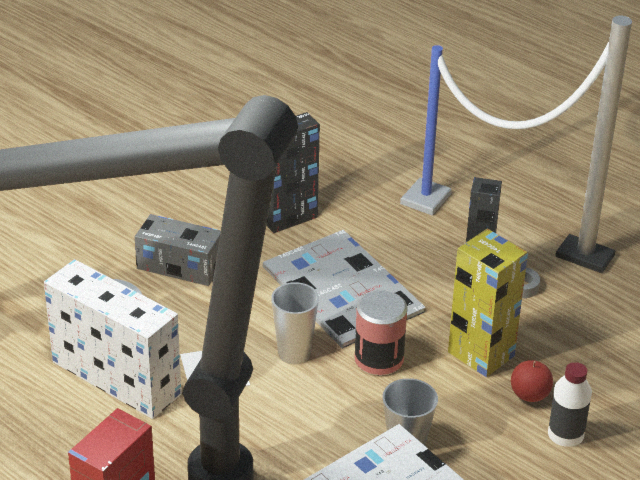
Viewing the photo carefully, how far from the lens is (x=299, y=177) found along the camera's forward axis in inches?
103.83

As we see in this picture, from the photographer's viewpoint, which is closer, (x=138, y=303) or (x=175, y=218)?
(x=138, y=303)

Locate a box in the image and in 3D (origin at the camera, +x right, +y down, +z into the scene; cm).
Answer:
(177, 249), at (-22.3, 1.5, 254.6)

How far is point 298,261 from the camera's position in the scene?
8.558 feet

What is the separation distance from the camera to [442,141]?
9.487ft

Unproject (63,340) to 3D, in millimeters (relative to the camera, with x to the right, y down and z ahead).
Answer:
(-374, 147, 2380)

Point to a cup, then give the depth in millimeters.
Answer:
(410, 406), 2318 millimeters

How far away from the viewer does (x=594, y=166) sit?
8.270 feet

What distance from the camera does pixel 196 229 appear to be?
101.40 inches

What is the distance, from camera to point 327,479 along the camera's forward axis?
2146 mm

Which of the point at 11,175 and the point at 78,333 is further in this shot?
the point at 78,333

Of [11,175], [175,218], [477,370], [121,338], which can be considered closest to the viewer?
[11,175]

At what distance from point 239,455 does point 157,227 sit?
492 millimetres

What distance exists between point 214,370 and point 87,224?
675mm

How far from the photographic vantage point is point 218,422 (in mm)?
2151

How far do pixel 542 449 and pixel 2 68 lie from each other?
4.337ft

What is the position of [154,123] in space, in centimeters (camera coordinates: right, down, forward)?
(-29.6, -20.8, 291.7)

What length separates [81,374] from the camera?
2.398 m

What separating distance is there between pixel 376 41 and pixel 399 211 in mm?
533
